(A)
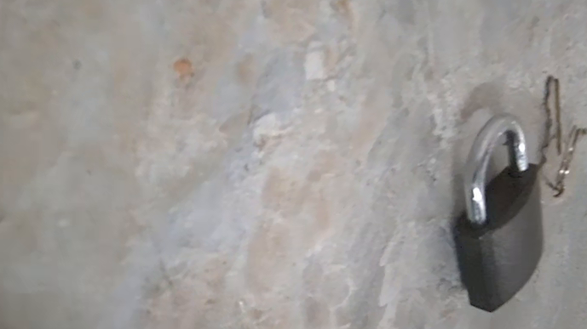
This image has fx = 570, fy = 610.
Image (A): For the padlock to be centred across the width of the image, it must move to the left.
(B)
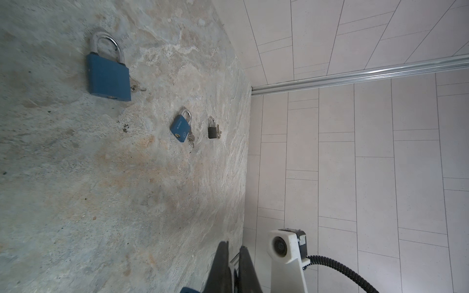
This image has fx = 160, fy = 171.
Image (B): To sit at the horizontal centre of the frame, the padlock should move right.
